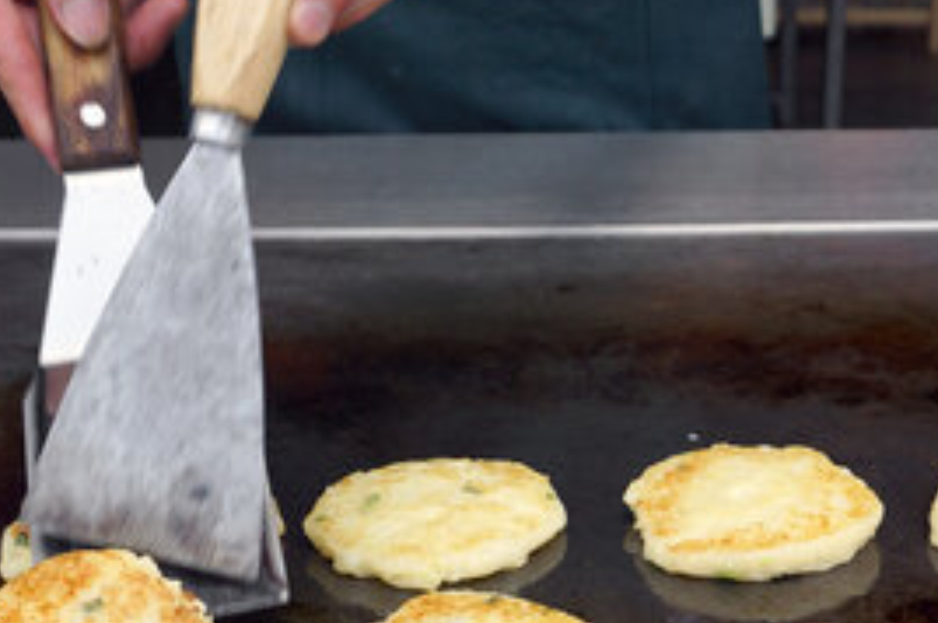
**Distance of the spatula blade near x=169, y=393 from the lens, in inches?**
27.9 inches

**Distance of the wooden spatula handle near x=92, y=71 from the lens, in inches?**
30.4 inches

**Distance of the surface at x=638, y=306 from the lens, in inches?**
36.6 inches

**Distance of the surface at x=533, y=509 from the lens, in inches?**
30.4 inches

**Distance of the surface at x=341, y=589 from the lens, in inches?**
29.8 inches

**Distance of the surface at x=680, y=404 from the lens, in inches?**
33.8 inches

